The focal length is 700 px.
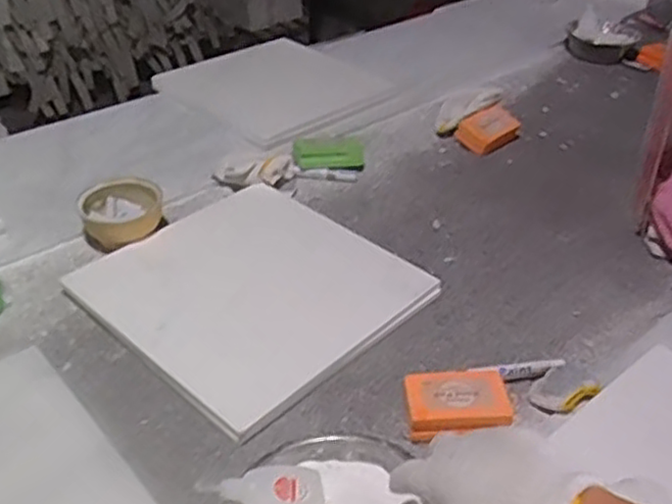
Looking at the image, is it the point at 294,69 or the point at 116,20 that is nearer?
the point at 294,69

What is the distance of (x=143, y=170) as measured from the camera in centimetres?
105.5

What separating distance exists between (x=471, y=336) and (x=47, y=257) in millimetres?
494

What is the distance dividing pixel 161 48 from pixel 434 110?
186.3 centimetres

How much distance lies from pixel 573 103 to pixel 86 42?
6.448ft

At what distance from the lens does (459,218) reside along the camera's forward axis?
3.067 ft

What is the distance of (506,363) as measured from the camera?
0.700 meters

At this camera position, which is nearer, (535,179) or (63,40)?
(535,179)

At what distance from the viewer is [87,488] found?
0.556 meters

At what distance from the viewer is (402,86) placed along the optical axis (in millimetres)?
1270

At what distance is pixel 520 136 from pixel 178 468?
75.7cm

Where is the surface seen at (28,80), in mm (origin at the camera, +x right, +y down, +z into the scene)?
(-1123, -628, 2562)

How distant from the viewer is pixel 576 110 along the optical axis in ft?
3.887

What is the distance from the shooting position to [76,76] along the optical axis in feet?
8.497

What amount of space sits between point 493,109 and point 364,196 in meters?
0.274

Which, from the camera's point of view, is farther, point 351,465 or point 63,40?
point 63,40

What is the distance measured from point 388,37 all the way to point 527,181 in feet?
1.635

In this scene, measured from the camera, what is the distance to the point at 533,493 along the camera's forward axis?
0.393 m

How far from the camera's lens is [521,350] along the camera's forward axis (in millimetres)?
730

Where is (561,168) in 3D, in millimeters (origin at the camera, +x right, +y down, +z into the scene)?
(331, -122, 1033)

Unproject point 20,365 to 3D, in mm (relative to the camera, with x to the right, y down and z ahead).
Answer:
(-286, 104, 639)

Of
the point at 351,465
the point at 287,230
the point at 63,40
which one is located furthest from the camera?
the point at 63,40

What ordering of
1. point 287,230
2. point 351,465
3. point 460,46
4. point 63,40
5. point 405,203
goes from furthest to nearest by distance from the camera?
point 63,40, point 460,46, point 405,203, point 287,230, point 351,465
